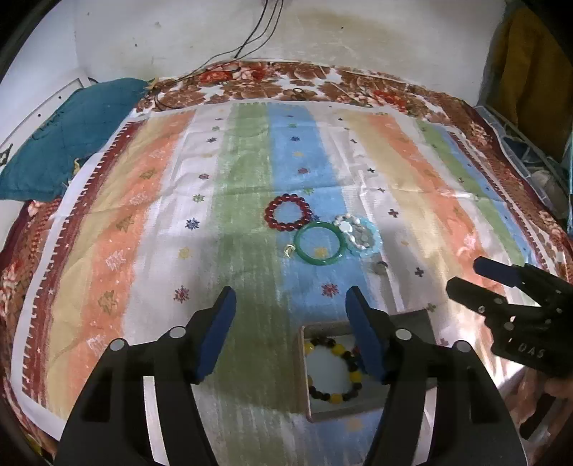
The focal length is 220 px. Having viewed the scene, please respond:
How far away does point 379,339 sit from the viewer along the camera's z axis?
0.245ft

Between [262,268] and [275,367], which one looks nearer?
[275,367]

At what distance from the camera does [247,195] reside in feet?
1.17

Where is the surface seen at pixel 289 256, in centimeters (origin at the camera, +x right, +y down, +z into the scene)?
(-0.2, 2.7, 29.7)

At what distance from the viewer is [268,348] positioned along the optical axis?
0.22 metres

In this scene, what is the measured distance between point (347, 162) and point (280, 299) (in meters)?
0.31

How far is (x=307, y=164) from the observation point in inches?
16.30

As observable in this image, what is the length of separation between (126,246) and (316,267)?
0.29 metres

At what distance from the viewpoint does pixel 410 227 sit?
0.34 m

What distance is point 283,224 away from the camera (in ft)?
1.07

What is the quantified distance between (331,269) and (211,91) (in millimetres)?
722

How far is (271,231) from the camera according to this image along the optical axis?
0.32 m

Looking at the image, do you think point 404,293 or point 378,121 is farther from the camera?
point 378,121

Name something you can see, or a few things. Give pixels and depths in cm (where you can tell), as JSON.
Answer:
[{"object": "metal tin", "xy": [304, 376], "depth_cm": 15.3}, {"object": "green bangle", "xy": [321, 243]}, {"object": "teal pillow", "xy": [68, 143]}, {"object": "pale blue-and-white bracelet", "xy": [360, 235]}, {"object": "red bead bracelet", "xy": [287, 212]}, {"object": "yellow-and-brown bead bracelet", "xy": [335, 373]}]

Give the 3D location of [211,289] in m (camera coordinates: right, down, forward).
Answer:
(-0.097, 0.065, 0.253)

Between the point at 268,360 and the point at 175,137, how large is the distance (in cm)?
51.9

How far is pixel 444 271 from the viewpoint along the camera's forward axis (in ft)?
0.96

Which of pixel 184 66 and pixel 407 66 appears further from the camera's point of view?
pixel 407 66
